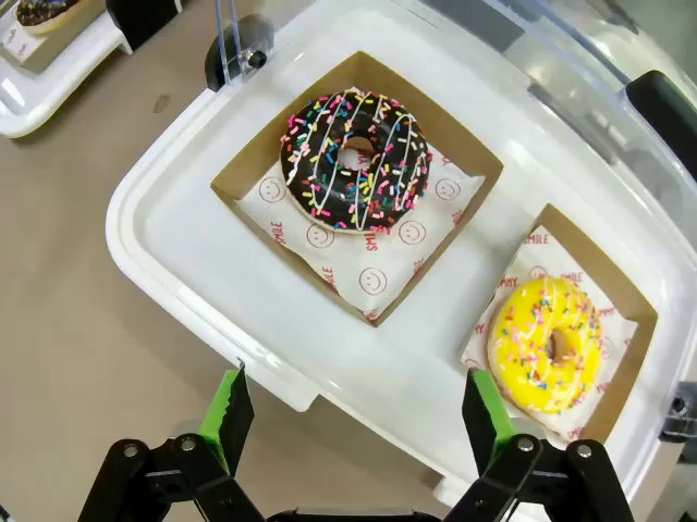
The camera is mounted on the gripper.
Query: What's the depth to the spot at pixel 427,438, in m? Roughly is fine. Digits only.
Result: 0.24
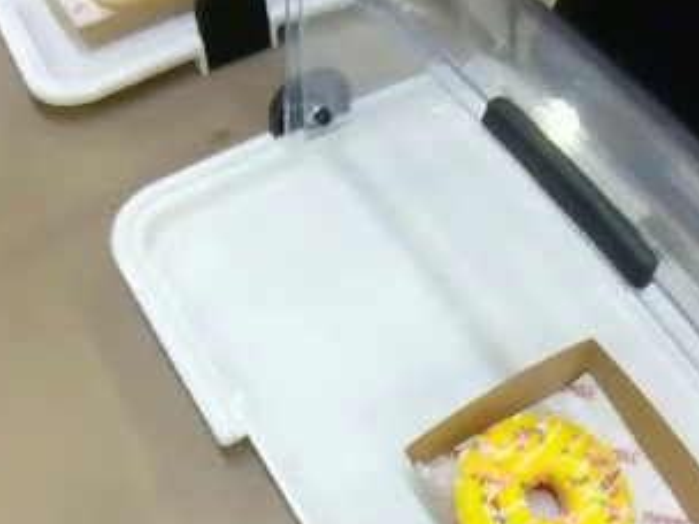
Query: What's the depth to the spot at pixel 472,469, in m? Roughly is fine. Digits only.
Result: 0.40
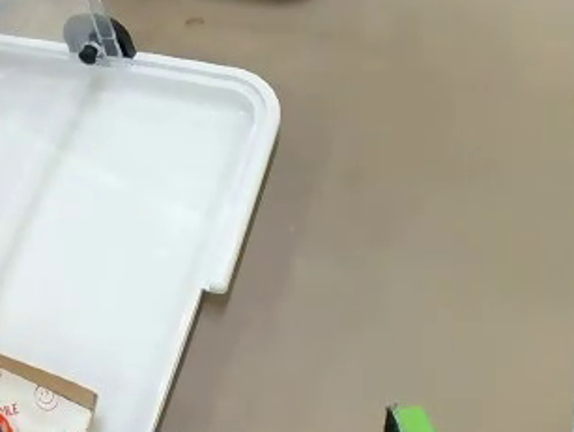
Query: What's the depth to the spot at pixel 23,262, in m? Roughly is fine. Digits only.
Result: 0.45
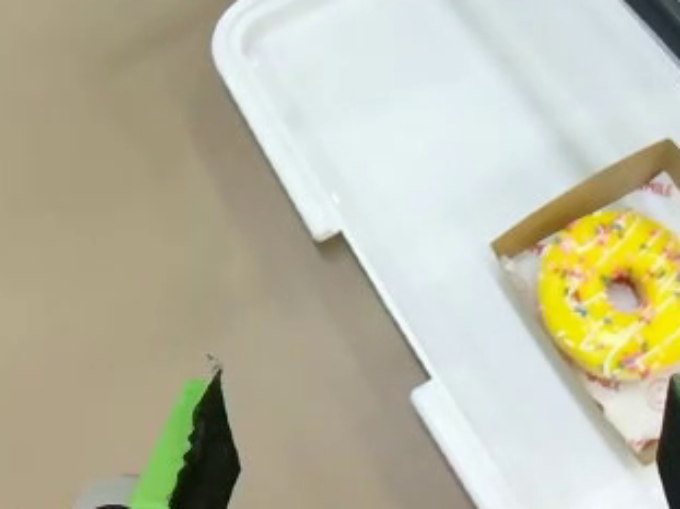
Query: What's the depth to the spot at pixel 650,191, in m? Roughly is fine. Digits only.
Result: 0.43
